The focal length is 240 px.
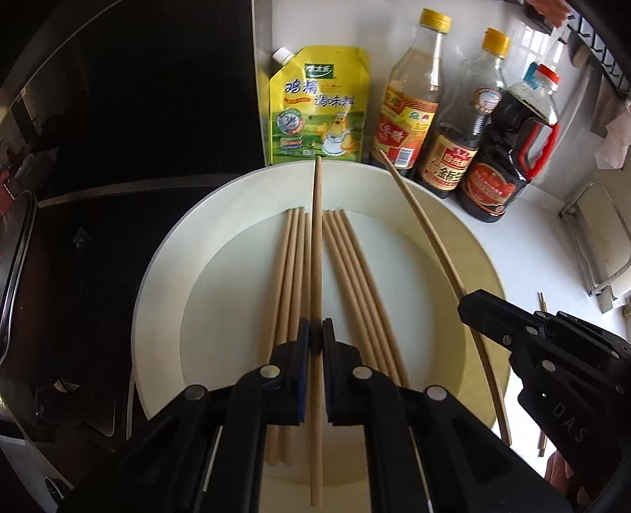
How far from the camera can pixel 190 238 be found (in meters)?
0.18

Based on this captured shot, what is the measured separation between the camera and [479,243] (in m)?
0.18

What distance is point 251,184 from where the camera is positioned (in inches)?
8.02

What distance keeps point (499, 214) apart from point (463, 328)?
0.695 ft

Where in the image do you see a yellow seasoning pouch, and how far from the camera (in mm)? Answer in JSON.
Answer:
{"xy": [315, 106], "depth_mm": 262}

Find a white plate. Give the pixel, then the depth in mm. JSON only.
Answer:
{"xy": [165, 276], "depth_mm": 166}

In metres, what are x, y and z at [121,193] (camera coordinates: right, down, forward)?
(-0.322, -0.117, 0.294)

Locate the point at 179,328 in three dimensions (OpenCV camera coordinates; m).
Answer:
(-0.119, 0.056, 0.183)

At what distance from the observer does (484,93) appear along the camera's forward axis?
160 mm

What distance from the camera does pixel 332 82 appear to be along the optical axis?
0.788 ft

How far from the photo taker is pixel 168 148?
252 millimetres

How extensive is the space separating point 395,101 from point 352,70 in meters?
0.08

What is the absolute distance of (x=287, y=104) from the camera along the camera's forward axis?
25.9 centimetres

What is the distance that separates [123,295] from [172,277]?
0.370 feet

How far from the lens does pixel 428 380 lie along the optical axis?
0.18m

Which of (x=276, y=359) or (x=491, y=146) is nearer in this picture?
(x=276, y=359)

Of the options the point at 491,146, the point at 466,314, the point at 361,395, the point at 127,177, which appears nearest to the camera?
the point at 361,395

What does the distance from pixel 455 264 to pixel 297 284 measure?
0.504ft

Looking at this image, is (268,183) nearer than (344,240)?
Yes
